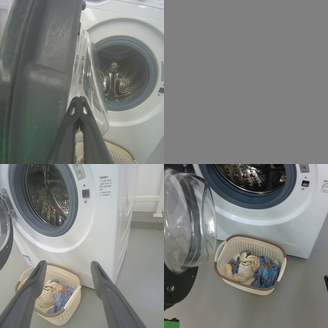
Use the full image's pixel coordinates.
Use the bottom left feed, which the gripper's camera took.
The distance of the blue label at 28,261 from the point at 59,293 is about 40 centimeters.
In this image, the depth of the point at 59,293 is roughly 47 centimeters.
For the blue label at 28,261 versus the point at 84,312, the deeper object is the blue label at 28,261.
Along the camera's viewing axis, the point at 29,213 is 55 centimeters out.
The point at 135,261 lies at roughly 76 centimeters from the camera.
